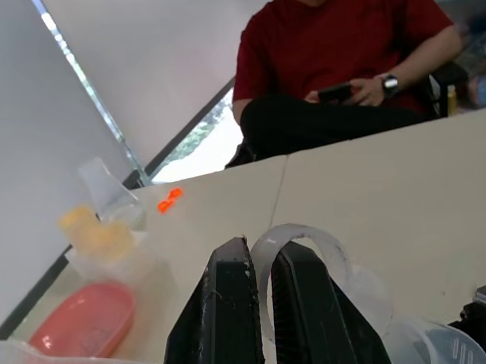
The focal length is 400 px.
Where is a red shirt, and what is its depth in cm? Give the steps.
Location: (368, 31)
Endpoints: (238, 61), (435, 3)
Apparent span = √((435 - 238)² + (61 - 3)²) = 205 px
Real span ≈ 50.9 cm
Depth = focal length · real span / apparent span = 400 · 50.9 / 205 = 99.3 cm
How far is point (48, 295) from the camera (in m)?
0.71
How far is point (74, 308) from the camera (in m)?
0.53
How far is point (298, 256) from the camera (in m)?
0.08
